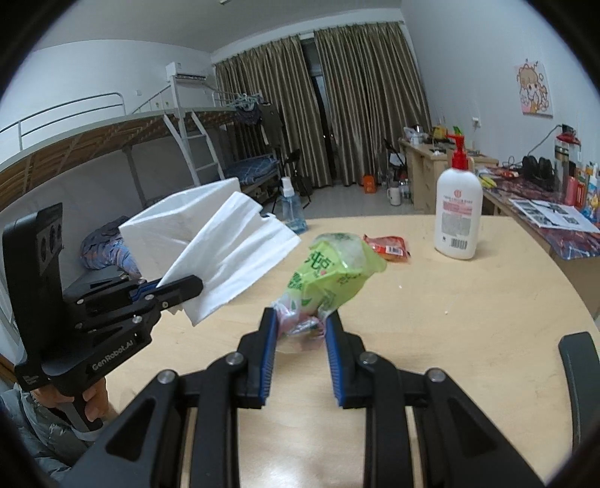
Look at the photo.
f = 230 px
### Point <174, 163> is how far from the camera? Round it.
103 inches

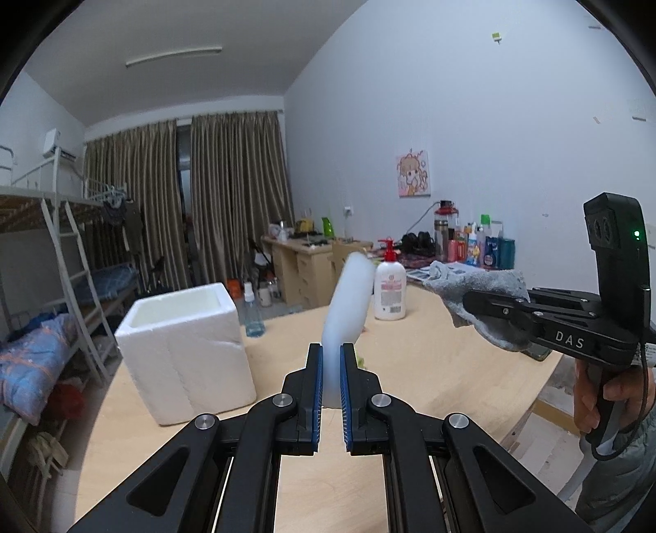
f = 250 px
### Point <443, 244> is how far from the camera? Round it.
48 inches

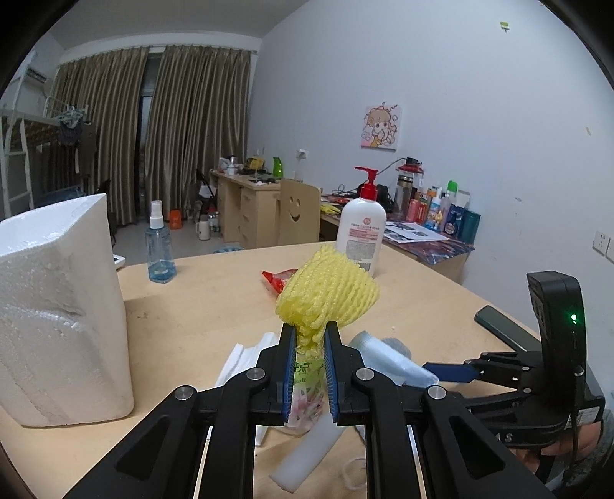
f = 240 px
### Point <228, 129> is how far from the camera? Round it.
114 inches

